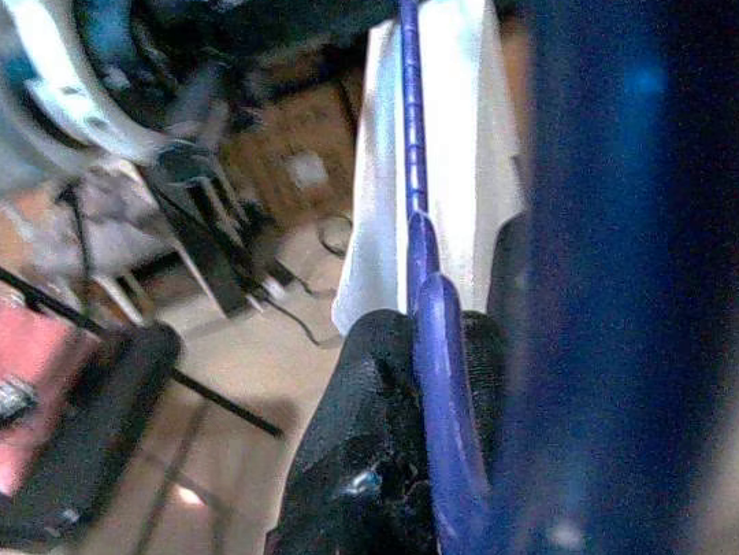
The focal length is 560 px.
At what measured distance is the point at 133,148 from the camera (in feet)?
0.56

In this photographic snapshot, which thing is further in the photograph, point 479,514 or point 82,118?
point 82,118

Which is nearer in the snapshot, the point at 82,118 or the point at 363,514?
the point at 363,514

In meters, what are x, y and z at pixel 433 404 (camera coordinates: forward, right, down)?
(0.060, 0.007, 0.014)

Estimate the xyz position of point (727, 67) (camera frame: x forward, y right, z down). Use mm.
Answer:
(51, 34, -20)

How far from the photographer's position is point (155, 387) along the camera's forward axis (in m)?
0.88

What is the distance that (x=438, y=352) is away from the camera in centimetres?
6.3

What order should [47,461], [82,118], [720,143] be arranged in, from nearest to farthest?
[720,143] < [82,118] < [47,461]

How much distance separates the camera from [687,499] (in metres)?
0.06

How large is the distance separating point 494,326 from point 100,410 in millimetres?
897

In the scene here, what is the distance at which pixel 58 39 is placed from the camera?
0.517ft

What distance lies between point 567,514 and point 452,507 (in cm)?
1.3

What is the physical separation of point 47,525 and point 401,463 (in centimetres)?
85.5

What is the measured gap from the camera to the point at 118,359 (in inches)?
35.98

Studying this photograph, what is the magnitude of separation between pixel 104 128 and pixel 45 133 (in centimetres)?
3.1

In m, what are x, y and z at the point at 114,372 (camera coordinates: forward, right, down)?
(0.896, -0.416, 0.154)

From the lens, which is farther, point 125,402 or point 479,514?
point 125,402

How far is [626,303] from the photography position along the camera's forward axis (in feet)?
0.18

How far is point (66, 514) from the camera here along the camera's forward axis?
72.9 cm

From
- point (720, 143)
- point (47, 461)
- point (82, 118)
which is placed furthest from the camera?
point (47, 461)

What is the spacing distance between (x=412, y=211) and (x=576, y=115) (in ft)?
0.17

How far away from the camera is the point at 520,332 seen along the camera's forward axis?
0.06m
